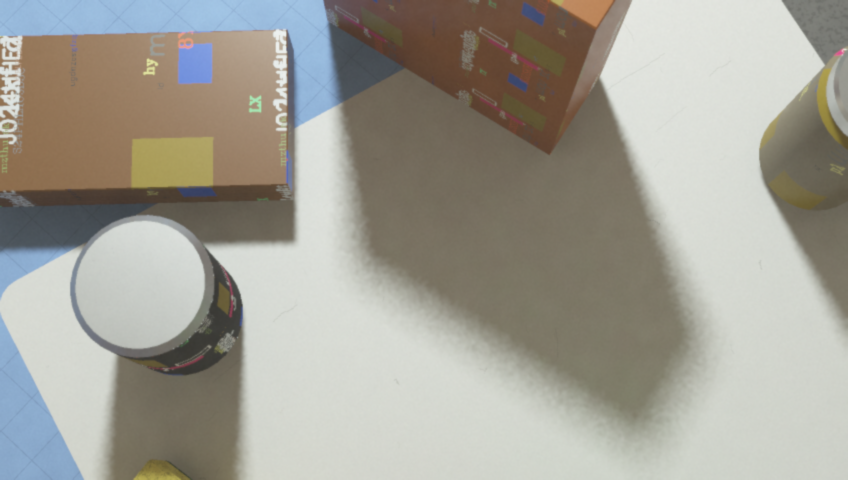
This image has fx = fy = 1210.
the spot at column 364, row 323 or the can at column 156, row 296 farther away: the spot at column 364, row 323
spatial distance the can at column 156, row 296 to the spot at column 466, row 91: 22.8 cm
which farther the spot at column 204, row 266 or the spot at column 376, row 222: the spot at column 376, row 222
